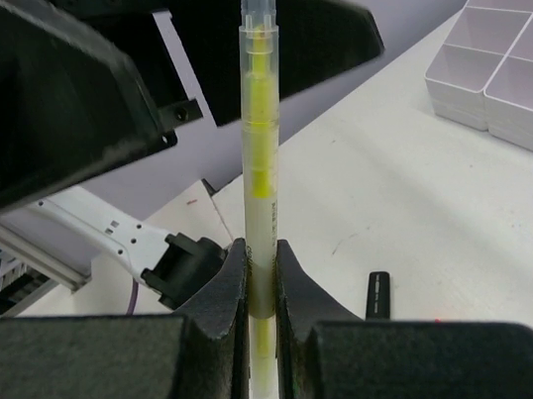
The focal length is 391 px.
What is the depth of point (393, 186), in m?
0.539
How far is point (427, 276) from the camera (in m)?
0.439
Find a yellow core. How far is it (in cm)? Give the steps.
Pixel: (259, 129)
Edge pixels: (260, 31), (265, 197)
Span in pixels = √((265 - 260)² + (197 - 31)²) = 166 px
Actual span ≈ 4.2 cm
Distance from the camera = focal length × actual span / span in pixels = 391 × 4.2 / 166 = 9.9 cm
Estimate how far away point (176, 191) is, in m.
0.746
